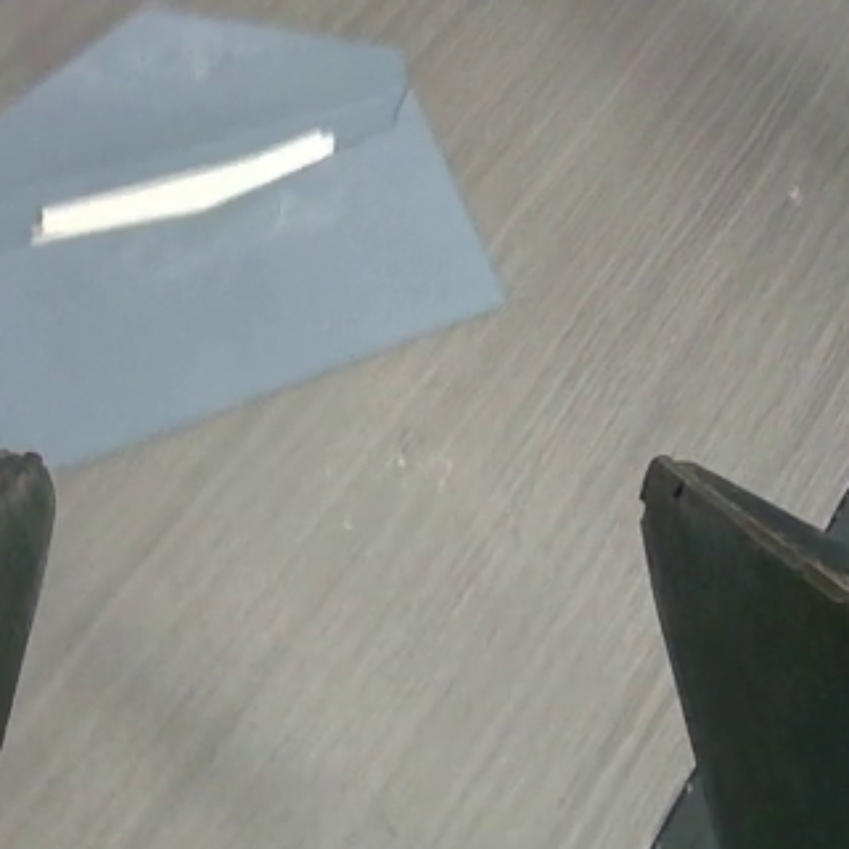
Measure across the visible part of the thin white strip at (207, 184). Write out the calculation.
True size: about 13.3 cm
Opposite edges: (33, 234), (334, 149)
Size in pixels = sqrt((334 - 33)^2 + (234 - 149)^2) = 313 px
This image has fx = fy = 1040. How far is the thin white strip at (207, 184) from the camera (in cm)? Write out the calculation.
Depth = focal length * true size / size in pixels = 1040 * 13.3 / 313 = 44.2 cm
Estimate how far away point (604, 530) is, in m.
0.441
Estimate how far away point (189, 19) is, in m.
0.458
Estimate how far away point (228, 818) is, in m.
0.373
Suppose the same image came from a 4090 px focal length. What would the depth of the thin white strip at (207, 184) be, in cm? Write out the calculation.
Depth = focal length * true size / size in pixels = 4090 * 13.3 / 313 = 173.8 cm
